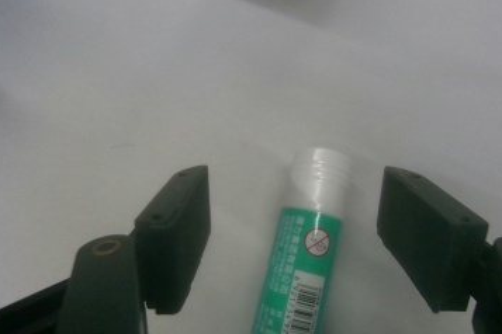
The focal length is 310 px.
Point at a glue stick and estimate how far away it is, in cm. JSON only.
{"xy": [290, 308], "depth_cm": 10.4}
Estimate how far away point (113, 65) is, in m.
0.19
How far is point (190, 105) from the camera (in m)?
0.17
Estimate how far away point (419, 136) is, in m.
0.14
